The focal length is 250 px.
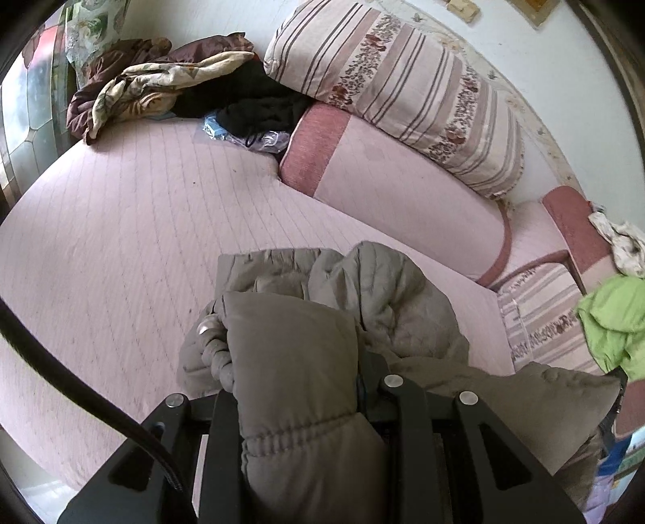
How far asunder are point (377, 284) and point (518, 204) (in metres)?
0.924

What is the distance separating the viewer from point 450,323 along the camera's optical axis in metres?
0.390

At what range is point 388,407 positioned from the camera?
7.0 centimetres

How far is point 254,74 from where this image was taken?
485 millimetres

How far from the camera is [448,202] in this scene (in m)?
0.602

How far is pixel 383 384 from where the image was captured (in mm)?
76

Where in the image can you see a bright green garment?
(612,322)

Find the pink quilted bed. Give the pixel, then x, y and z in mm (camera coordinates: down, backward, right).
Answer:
[120,241], at (-46, -300, -323)

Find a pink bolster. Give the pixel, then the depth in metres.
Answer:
[403, 181], 0.568 metres

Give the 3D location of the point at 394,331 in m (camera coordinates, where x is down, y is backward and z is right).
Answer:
(0.083, -0.322, 0.099)

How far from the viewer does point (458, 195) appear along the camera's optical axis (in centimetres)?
60.6

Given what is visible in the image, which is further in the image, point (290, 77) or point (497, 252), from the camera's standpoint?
point (497, 252)

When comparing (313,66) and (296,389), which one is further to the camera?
(313,66)

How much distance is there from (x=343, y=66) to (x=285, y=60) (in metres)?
0.134

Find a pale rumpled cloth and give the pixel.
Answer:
[621, 246]

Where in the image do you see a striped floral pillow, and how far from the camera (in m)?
(403, 81), 0.430 m

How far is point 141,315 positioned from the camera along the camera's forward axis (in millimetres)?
269

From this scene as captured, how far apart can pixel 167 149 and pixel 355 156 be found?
0.437 meters

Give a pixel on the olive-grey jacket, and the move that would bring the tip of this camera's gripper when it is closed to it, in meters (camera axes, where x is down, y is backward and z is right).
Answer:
(383, 290), offset (-0.006, -0.209, 0.087)

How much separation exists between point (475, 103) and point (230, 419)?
0.769 metres

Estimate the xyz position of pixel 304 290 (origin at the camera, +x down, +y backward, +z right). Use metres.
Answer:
(0.026, -0.312, -0.021)

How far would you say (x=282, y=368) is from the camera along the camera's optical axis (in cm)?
7.0

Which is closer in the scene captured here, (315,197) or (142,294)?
(142,294)
